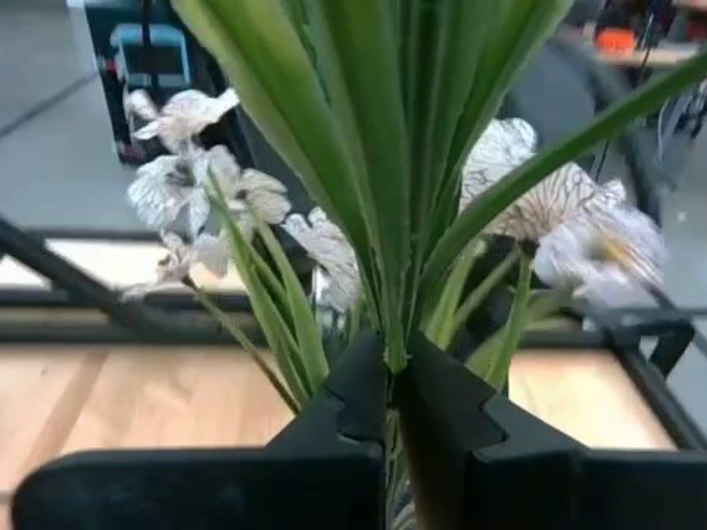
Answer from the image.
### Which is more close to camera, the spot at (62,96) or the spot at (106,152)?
The spot at (106,152)

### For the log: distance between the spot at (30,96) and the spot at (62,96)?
0.21 m

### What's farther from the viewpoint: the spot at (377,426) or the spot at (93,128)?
The spot at (93,128)

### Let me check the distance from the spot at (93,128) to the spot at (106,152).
0.43 m

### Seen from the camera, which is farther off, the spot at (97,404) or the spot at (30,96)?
The spot at (30,96)

